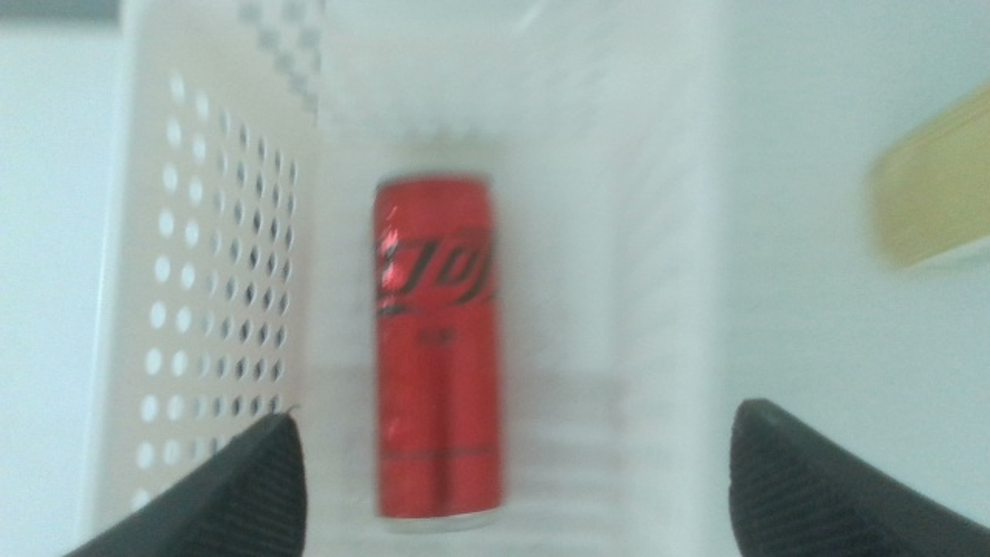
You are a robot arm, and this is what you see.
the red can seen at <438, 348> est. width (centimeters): 4.7
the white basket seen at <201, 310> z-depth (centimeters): 23.5
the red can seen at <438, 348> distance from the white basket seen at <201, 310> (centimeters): 8.4
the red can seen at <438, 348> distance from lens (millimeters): 265
